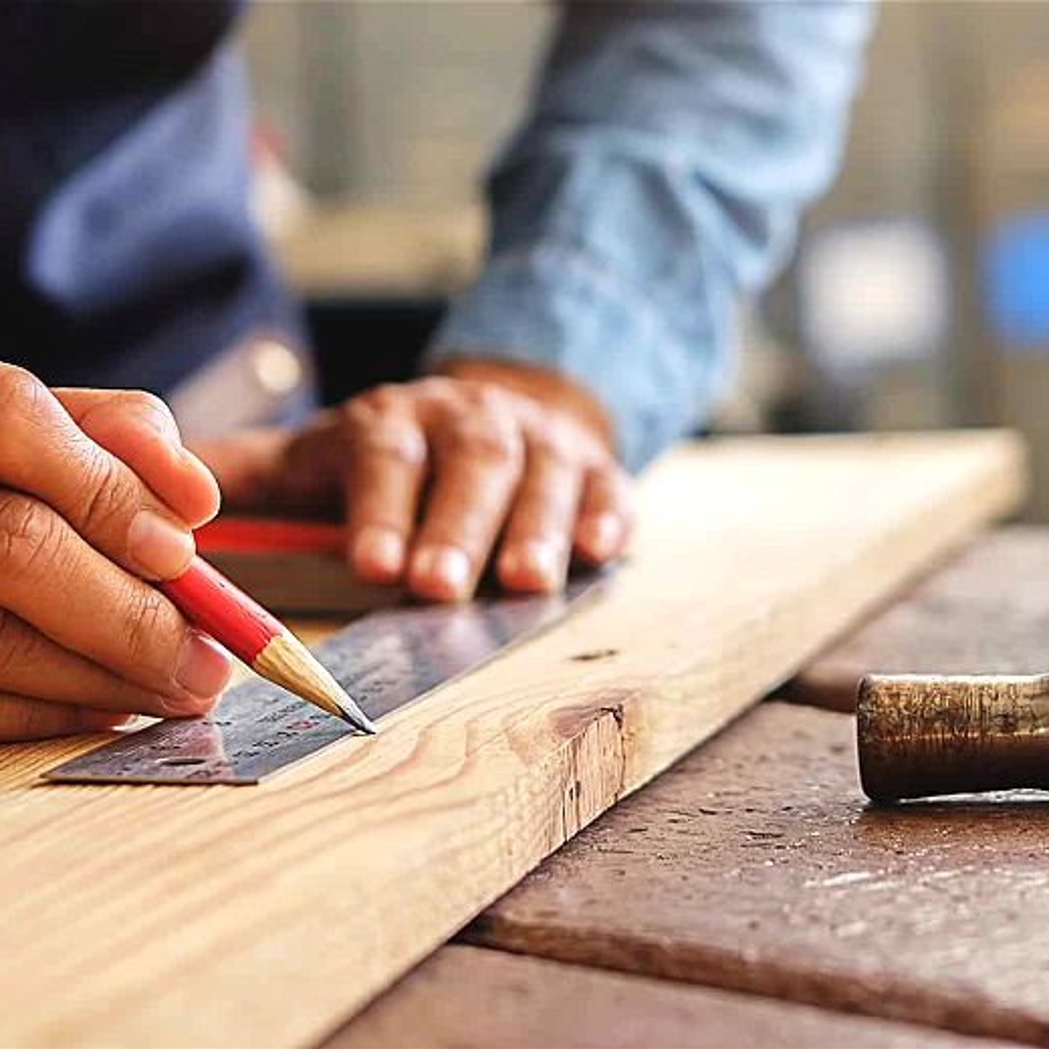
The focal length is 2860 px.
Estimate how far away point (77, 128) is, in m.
0.959
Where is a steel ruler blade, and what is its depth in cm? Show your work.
Position in the image: (303, 729)
Edge pixels: (45, 777), (594, 584)
Size in the image = sqrt((594 - 45)^2 + (777 - 584)^2) = 582 px
Actual size ≈ 13.5 cm
Distance from the camera = focal length * actual size / size in the image = 2860 * 13.5 / 582 = 66.3 cm
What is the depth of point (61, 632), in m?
0.629
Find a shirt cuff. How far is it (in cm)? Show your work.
Position in the image: (581, 341)
Edge pixels: (477, 281), (703, 410)
Size in the image = sqrt((703 - 477)^2 + (410 - 281)^2) = 260 px
Actual size ≈ 8.7 cm
Distance from the camera = focal length * actual size / size in the image = 2860 * 8.7 / 260 = 95.7 cm
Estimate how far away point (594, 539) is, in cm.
82.5
